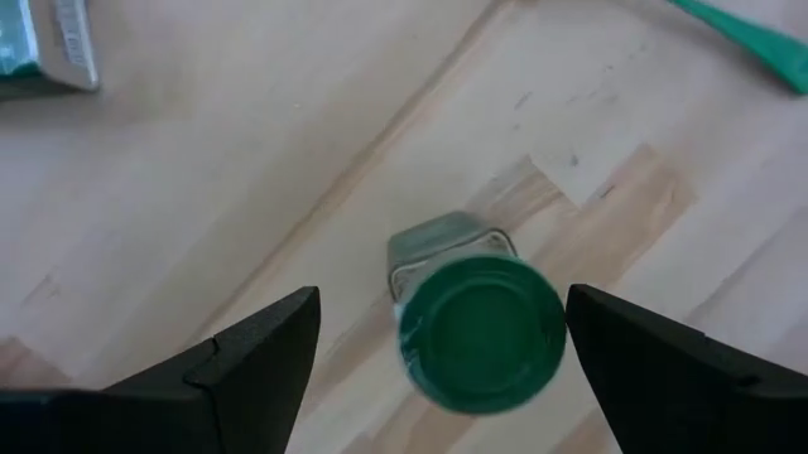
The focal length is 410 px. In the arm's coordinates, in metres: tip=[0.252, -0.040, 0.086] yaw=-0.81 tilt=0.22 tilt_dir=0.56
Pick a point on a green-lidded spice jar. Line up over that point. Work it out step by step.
Green-lidded spice jar: at (477, 331)
Where the gripper would land: (445, 302)
Error right in the image ≈ 0.007 m
Error up in the image ≈ -0.005 m
Image right, in the arm's axes = (cos(yaw), sin(yaw)) = (cos(-0.81), sin(-0.81)) = (0.689, -0.724)
Image up, in the arm's axes = (-sin(yaw), cos(yaw)) = (0.724, 0.689)
Move = error right · image right + error up · image up = 0.007 · (0.689, -0.724) + (-0.005) · (0.724, 0.689) = (0.001, -0.009) m
New position = tip + move = (0.252, -0.040) + (0.001, -0.009) = (0.253, -0.049) m
Length of the move = √(0.001² + (-0.009)²) = 0.009 m
Lined up already (within 0.02 m)? 0.009 < 0.02, so yes
